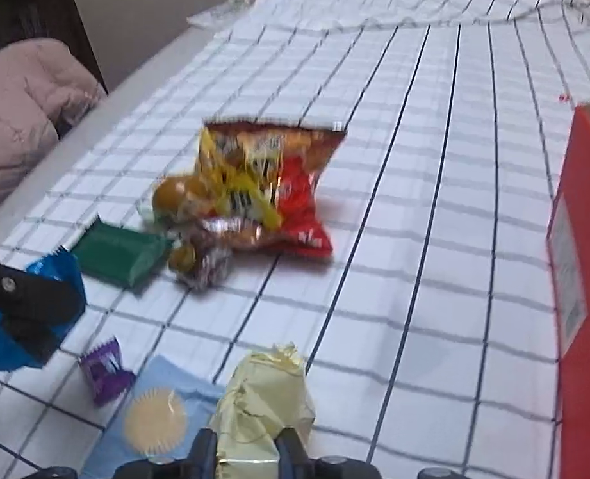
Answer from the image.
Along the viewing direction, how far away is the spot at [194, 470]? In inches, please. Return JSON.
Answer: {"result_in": 3.6}
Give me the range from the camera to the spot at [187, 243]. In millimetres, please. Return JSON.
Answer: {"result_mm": 306}
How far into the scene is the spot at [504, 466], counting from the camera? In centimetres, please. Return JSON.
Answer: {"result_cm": 19.8}
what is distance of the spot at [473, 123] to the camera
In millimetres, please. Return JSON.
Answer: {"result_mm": 437}
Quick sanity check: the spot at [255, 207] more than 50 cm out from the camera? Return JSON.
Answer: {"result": false}
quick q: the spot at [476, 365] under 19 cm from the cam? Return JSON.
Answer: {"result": false}
